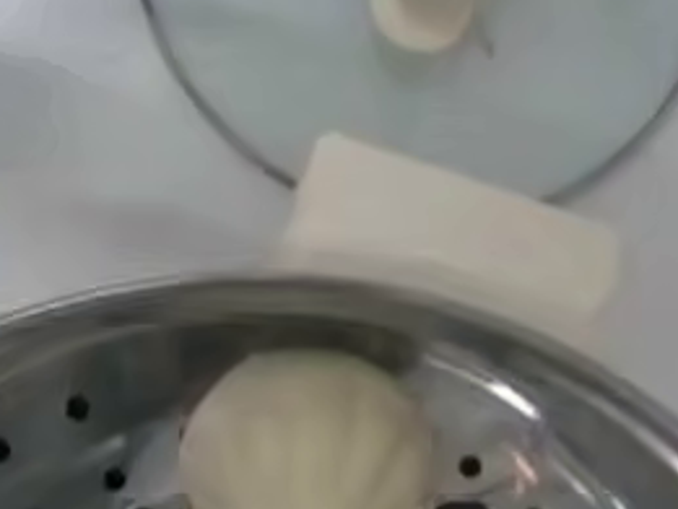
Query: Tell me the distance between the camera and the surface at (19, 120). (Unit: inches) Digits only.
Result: 15.3
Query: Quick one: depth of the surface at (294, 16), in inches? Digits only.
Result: 16.2
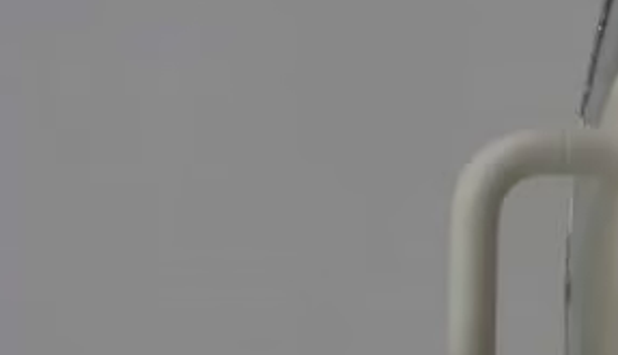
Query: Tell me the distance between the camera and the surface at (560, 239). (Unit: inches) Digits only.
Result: 18.9
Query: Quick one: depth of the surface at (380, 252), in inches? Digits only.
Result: 19.7
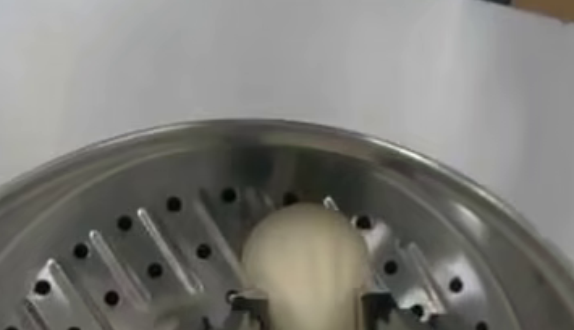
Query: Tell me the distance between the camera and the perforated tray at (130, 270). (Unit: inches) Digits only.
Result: 9.4
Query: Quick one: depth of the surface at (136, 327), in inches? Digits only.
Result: 9.4
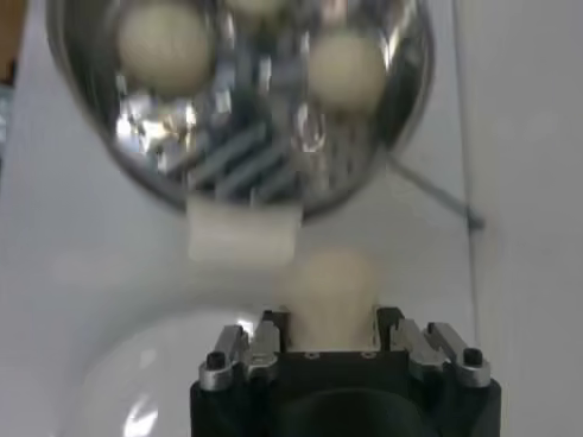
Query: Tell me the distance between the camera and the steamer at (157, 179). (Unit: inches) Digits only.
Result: 13.2
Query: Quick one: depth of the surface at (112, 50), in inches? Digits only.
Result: 14.0
